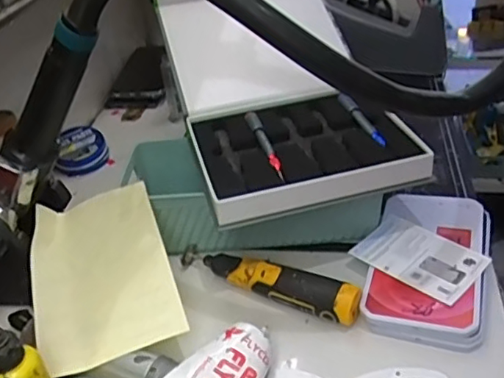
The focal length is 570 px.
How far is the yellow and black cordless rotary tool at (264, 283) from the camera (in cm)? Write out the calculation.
Opposite edges: (185, 250), (359, 309)
Real span across the view ≈ 15.6 cm
Apparent span = sqrt((359 - 185)^2 + (309 - 250)^2) = 184 px
Distance = focal length * real span / apparent span = 570 * 15.6 / 184 = 48.3 cm
